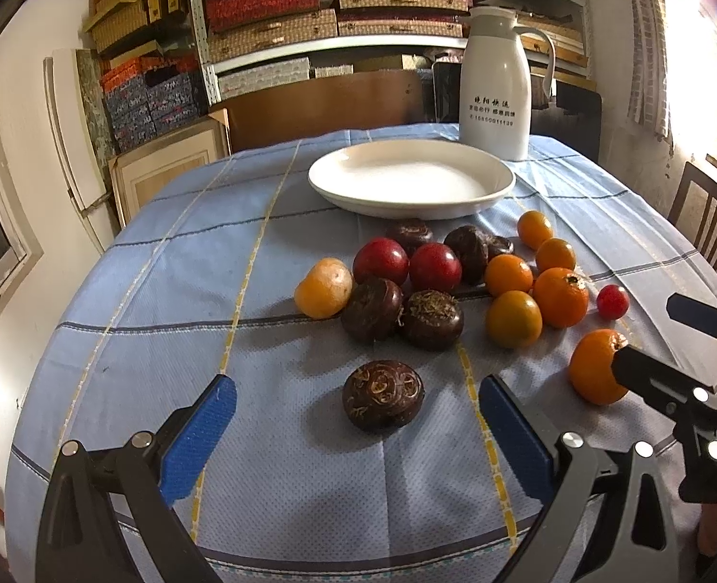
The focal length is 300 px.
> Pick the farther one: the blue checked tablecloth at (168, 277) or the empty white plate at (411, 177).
the empty white plate
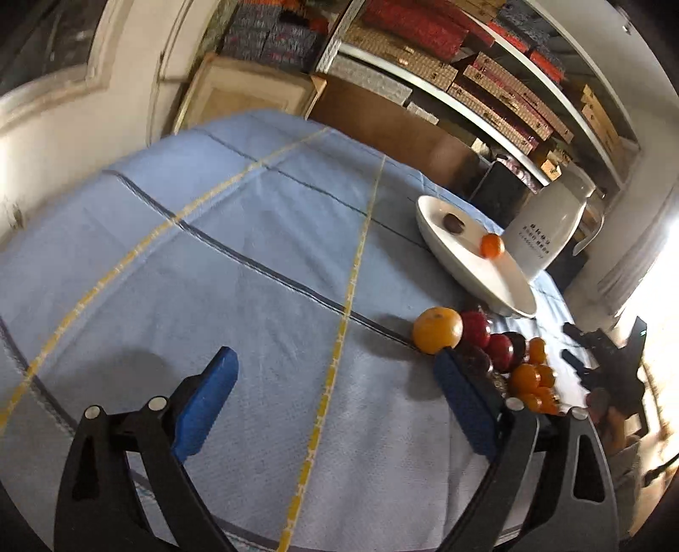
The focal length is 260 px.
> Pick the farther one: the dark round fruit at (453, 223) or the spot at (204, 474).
the dark round fruit at (453, 223)
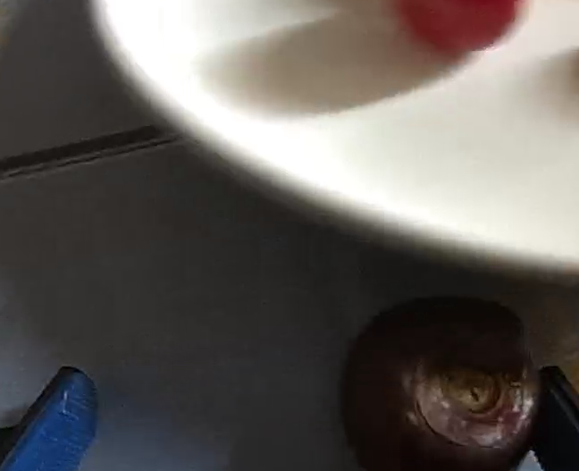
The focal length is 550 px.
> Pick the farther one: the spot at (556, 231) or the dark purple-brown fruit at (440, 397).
the spot at (556, 231)
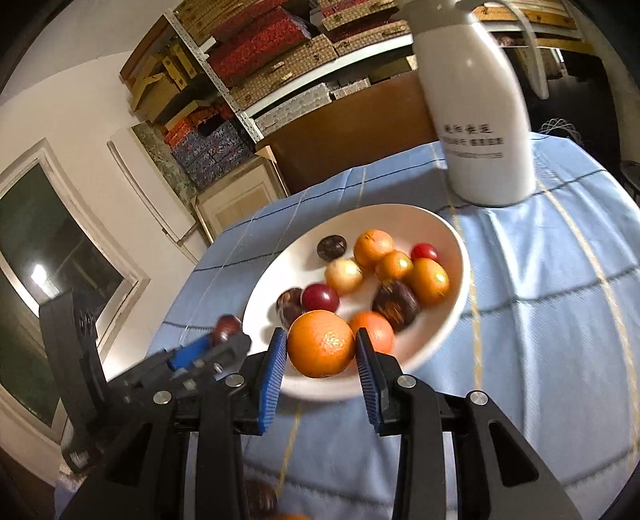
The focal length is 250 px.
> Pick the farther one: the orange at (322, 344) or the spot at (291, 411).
the spot at (291, 411)
